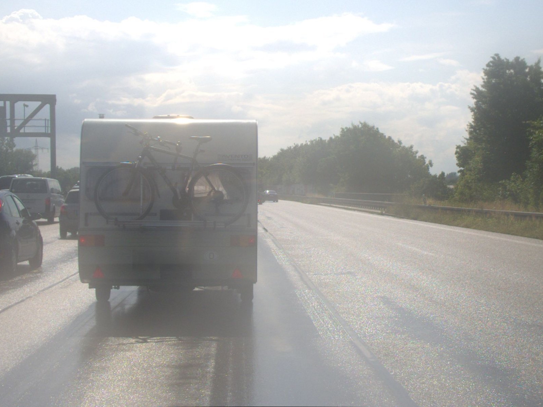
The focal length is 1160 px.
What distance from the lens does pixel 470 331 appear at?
41.1ft

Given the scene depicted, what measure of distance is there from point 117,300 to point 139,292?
31 cm

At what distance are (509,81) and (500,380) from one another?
177ft

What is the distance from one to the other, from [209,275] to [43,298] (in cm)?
331

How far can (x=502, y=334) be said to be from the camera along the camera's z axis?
40.9ft

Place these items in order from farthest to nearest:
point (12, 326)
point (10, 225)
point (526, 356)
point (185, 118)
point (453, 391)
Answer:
point (10, 225) > point (185, 118) > point (12, 326) > point (526, 356) > point (453, 391)

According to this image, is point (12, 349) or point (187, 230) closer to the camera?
point (12, 349)

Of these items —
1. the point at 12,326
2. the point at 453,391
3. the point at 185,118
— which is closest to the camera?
the point at 453,391

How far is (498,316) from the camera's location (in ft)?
46.1

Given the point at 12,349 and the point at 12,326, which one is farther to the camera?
the point at 12,326

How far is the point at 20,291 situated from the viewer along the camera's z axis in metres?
16.8

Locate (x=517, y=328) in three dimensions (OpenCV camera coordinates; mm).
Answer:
(2712, 1377, 12883)

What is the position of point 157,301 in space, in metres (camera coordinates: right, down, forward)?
(-1.37, 1.16, 13.95)

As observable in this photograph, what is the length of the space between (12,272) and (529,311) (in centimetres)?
876

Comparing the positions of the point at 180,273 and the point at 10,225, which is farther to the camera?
the point at 10,225

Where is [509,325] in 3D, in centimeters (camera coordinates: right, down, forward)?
(267, 136, 1310)

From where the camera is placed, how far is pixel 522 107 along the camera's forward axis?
6200 centimetres

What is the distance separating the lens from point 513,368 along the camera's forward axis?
1003 cm

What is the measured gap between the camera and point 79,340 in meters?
13.6

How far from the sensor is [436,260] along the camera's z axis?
81.7 ft

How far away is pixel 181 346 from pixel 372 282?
8.45m

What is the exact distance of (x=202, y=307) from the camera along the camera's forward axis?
47.2ft

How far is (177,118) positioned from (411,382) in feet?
21.2
